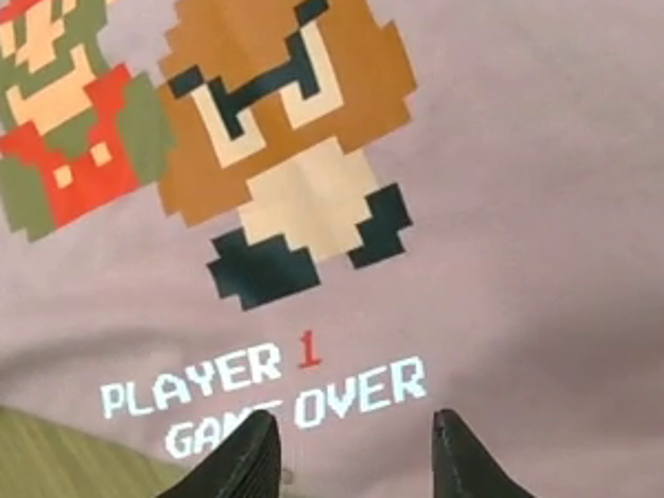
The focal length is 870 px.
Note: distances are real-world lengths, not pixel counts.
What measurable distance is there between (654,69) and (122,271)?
7.69 inches

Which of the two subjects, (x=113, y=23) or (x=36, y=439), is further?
(x=36, y=439)

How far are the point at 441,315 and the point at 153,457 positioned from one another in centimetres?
13.4

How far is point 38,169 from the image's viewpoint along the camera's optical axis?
33.3 centimetres

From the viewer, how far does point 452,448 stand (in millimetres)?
123

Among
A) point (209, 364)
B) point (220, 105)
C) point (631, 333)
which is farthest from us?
point (209, 364)

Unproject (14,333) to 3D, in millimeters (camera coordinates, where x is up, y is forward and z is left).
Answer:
(-33, 340, 122)

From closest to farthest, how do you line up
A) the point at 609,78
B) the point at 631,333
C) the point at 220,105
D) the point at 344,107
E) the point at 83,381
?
the point at 609,78
the point at 631,333
the point at 344,107
the point at 220,105
the point at 83,381

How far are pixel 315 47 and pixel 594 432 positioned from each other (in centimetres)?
14.8

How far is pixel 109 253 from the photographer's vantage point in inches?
12.75

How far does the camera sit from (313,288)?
0.961 ft

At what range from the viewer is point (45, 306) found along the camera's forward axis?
0.335 m

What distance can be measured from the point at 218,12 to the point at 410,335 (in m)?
0.122

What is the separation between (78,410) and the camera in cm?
34.9

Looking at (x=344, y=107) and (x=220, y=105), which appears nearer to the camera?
(x=344, y=107)

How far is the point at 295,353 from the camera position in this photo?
11.77 inches

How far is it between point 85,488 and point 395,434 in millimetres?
141

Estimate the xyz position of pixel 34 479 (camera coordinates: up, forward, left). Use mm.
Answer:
(-95, 359, 123)

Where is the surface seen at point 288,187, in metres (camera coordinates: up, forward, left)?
(0.020, 0.291, 0.014)

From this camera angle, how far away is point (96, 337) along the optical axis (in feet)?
1.091

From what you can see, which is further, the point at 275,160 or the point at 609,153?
the point at 275,160

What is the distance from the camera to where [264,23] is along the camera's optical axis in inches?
11.16

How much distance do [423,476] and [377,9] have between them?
149 millimetres
